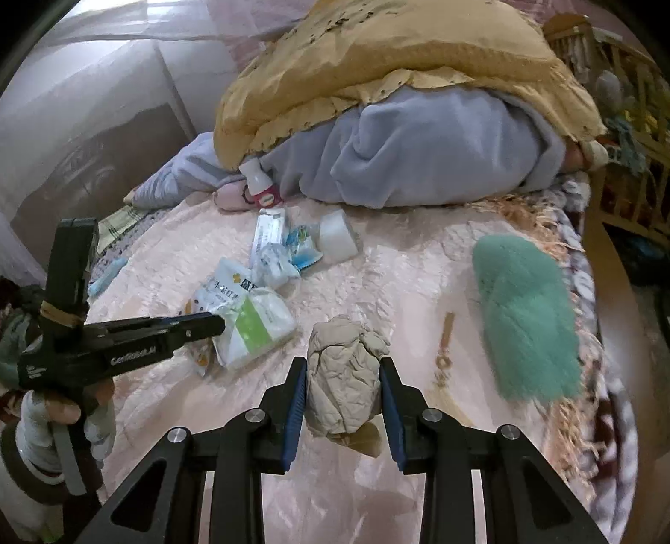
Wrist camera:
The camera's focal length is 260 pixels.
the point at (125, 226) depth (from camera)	105 cm
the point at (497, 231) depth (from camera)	21 cm
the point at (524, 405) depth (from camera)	11 cm
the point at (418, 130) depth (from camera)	21 cm
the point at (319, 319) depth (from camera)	24 cm
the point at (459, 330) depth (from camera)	17 cm
